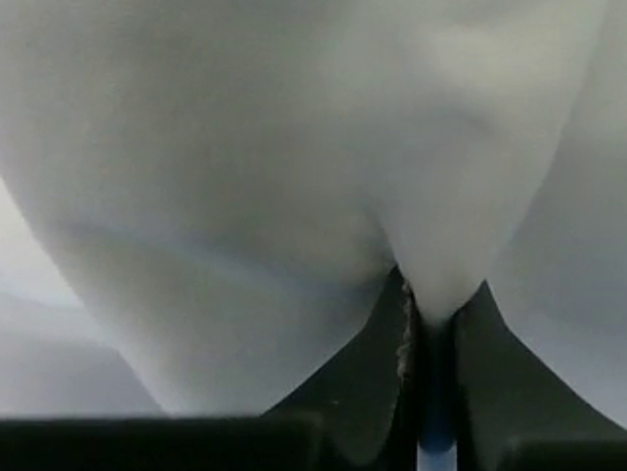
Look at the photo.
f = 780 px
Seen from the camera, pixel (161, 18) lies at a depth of 16 centimetres.
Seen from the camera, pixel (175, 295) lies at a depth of 20 centimetres.
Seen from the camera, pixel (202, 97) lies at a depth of 16 centimetres.
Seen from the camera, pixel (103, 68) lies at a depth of 17 centimetres.
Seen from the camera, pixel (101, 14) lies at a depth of 16 centimetres.
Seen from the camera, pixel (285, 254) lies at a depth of 17 centimetres.
